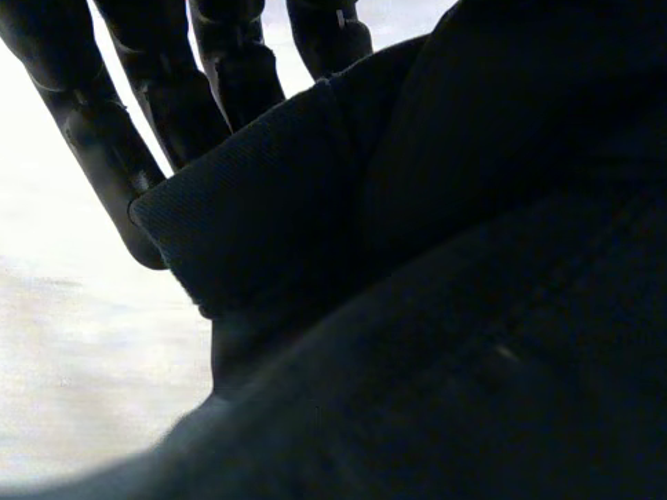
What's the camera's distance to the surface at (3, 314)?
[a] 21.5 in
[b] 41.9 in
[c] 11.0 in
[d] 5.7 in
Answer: [a] 21.5 in
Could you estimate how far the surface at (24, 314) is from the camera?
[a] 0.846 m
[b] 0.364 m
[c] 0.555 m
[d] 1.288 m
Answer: [c] 0.555 m
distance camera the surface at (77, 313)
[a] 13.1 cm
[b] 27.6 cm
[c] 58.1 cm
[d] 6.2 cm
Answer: [c] 58.1 cm
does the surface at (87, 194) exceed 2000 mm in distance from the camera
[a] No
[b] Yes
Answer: [a] No
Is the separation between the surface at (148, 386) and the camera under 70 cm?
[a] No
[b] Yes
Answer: [b] Yes
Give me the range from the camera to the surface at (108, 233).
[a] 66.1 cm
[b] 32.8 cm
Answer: [a] 66.1 cm
